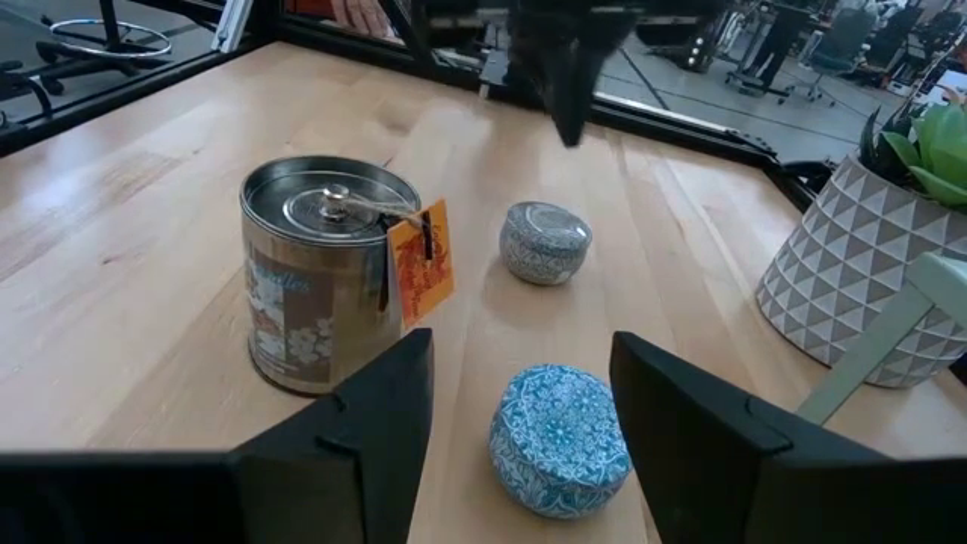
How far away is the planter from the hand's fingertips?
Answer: 31.5 centimetres.
